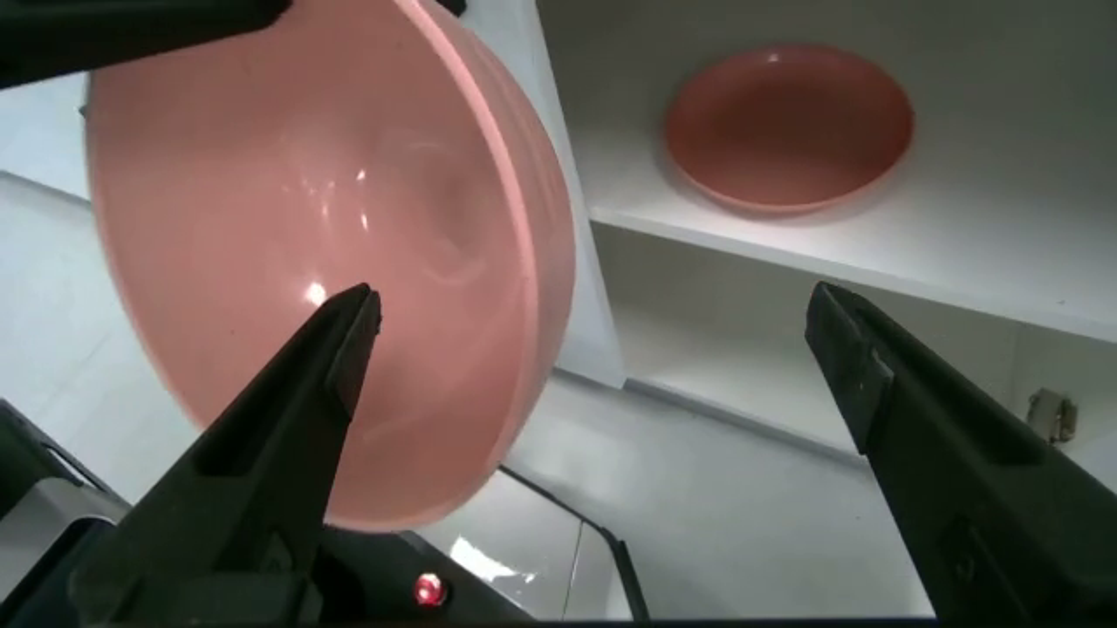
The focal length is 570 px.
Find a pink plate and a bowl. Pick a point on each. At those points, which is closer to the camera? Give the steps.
Pink plate: at (789, 128), depth ≈ 42.2 cm
Bowl: at (332, 245), depth ≈ 17.1 cm
Compare the depths: 17.1 < 42.2
Answer: bowl
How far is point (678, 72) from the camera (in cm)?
48.1
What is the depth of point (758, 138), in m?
0.421
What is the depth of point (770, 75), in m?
0.446
